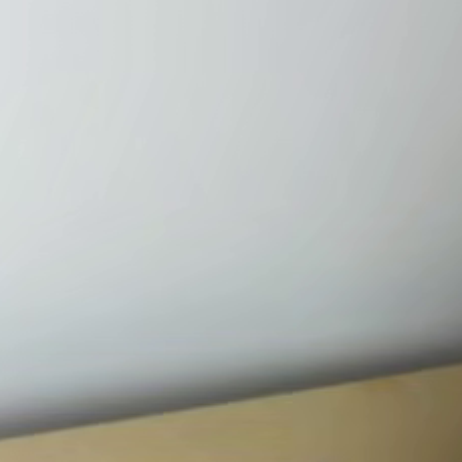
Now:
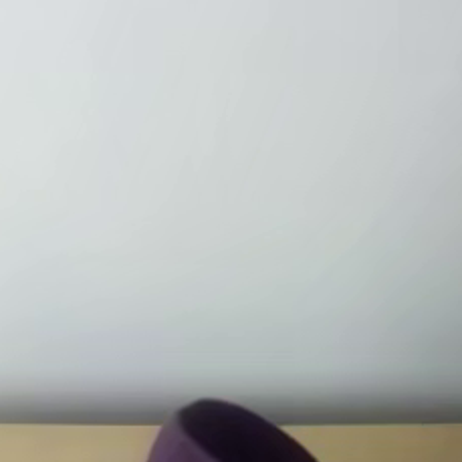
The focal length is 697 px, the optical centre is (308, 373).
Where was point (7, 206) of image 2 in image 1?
out of view
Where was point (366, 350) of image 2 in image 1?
[214, 334]
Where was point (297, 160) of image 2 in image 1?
[120, 172]
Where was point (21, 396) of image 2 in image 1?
out of view
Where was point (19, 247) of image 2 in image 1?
out of view
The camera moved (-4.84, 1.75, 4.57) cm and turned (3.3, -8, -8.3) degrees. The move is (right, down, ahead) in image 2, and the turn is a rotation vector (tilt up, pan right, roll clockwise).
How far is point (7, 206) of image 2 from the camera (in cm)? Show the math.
Match in image 1: out of view, so can't triangulate
Depth by eye ≈ 54.9 cm
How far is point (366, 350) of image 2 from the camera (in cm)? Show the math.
Match in image 1: (214, 334)
Lens distortion: small
Corrected for the turn = (214, 334) rotated by (-3.3, 8, 8.3) degrees = (315, 368)
Shift in x = 315 - 366 = -51 px
Pixels from centre = 315 - 308 = 7 px
Depth = (focal length · move right - pixels from centre · move ahead) / shift = (697 · (-4.84) - 7 · 4.57) / (-51) = (-3373.48 - 31.99) / (-51) = -3405.47 / (-51) = 66.8 cm
